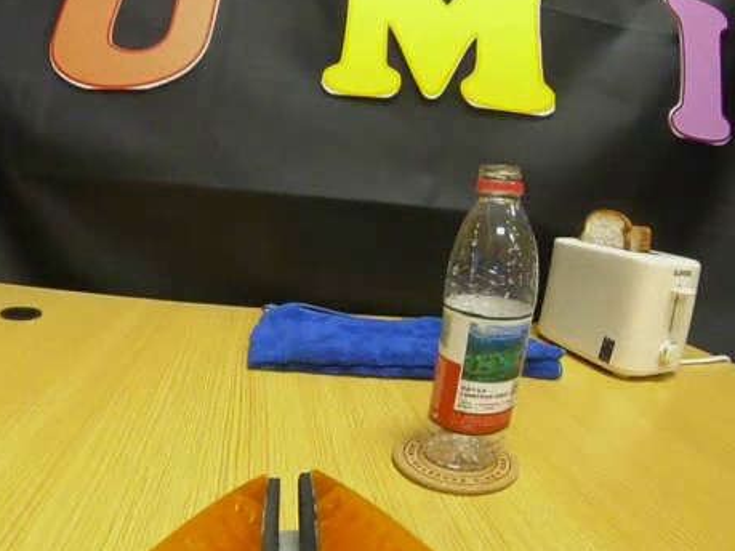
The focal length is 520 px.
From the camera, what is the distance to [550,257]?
2.318ft

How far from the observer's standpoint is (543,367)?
51.6cm

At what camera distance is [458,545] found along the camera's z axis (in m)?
0.237

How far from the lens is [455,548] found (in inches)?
9.19

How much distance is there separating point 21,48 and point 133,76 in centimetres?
22.7

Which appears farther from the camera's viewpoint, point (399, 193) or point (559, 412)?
point (399, 193)

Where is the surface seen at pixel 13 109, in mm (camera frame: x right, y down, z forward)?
(-535, -295, 612)

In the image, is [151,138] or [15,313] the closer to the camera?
[15,313]

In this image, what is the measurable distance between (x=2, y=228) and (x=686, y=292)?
943mm

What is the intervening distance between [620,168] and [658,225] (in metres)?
0.124

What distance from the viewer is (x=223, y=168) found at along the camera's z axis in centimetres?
65.2

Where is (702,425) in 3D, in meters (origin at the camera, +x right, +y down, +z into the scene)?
(0.332, 0.161, 0.401)

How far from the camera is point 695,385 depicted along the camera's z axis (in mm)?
519

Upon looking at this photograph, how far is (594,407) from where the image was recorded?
1.455 ft

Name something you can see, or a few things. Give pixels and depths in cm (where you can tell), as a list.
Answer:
- white toaster (617, 300): 53.5 cm
- clear water bottle (482, 325)
- round coaster (458, 468): 31.8 cm
- folded blue cloth (396, 340): 52.8 cm

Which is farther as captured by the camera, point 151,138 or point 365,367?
point 151,138

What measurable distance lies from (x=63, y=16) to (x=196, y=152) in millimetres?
374

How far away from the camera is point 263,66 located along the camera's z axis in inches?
25.44
